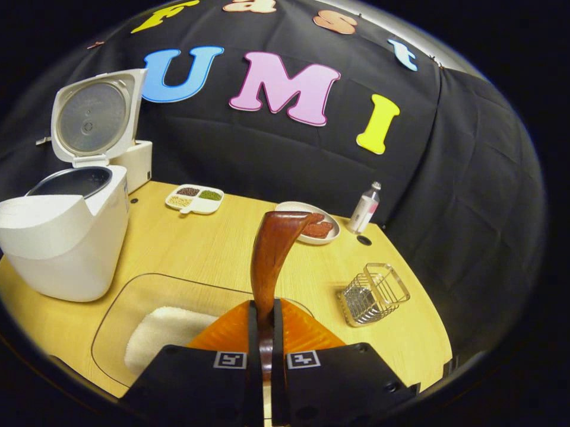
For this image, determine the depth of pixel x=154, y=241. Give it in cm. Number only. 32.1
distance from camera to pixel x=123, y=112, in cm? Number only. 20.5
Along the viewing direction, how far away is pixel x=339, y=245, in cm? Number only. 50.0
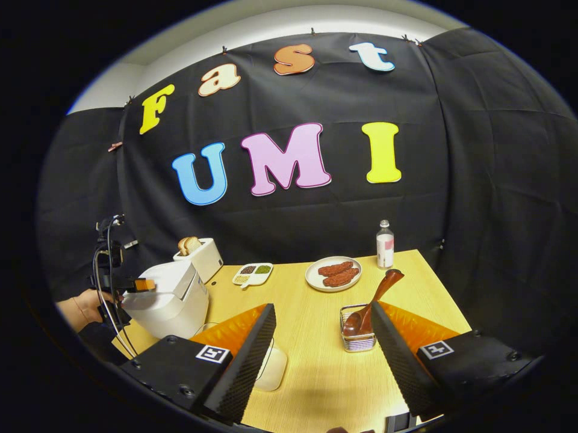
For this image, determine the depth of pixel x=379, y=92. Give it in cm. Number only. 61.4
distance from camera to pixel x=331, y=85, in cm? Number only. 64.4
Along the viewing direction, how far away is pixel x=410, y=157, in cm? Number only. 68.2
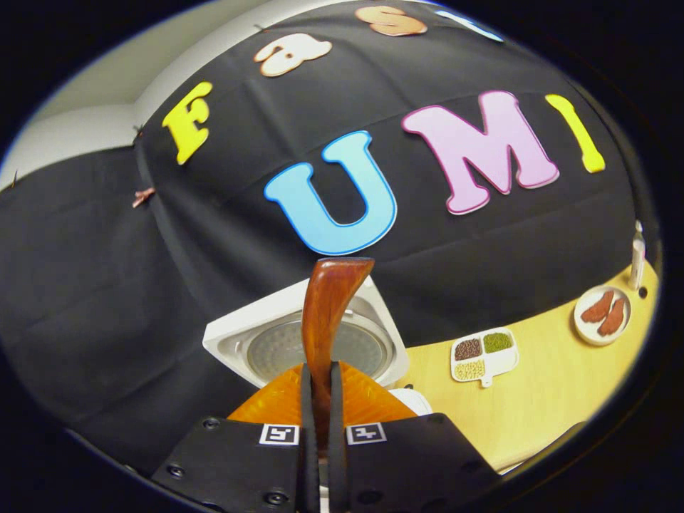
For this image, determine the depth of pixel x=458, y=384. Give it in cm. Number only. 37.6
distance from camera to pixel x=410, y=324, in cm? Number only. 64.2
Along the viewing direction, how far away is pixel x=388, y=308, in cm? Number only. 63.3
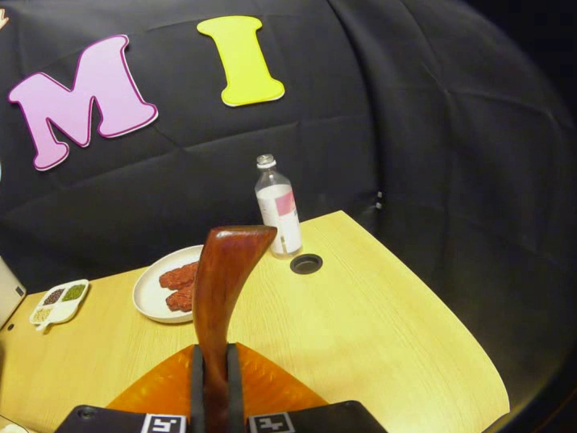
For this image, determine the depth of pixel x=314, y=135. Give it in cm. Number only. 65.4
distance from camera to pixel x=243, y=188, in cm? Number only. 63.4
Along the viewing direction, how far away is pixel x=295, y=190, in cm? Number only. 69.1
